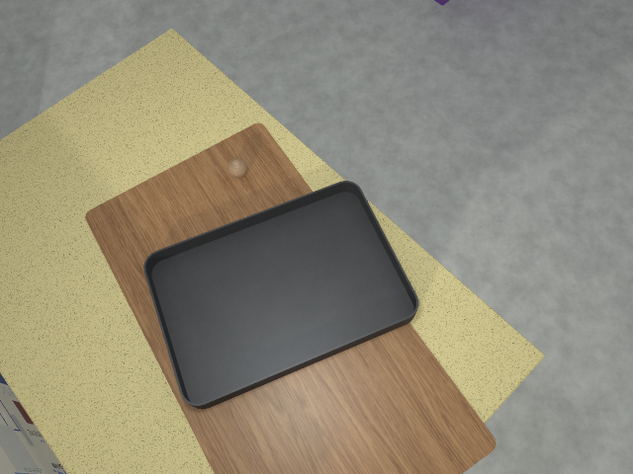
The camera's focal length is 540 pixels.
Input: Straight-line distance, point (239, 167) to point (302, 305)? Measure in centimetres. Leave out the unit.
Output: 27
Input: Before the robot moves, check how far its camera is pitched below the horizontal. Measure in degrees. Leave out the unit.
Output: 65
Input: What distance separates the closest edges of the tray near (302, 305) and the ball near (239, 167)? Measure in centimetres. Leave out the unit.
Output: 9
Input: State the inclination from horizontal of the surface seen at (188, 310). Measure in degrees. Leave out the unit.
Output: 0
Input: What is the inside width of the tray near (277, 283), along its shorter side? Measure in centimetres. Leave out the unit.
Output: 26
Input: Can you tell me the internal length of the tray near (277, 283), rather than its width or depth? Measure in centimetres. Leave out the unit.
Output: 37
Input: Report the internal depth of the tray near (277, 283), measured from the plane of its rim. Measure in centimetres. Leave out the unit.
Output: 3
